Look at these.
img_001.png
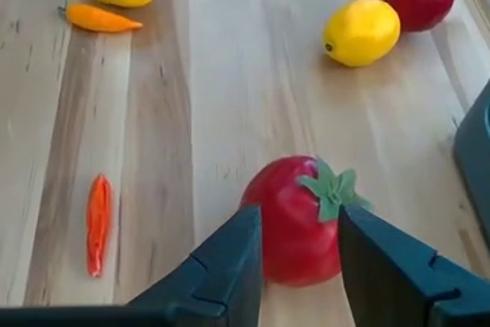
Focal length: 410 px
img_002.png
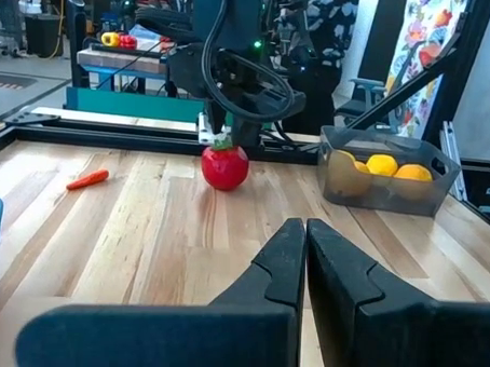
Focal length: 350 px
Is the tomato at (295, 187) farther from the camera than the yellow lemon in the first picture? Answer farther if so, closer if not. closer
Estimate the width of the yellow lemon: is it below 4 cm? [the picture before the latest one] no
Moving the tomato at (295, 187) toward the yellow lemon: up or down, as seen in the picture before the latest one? up
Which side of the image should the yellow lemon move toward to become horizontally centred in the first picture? left
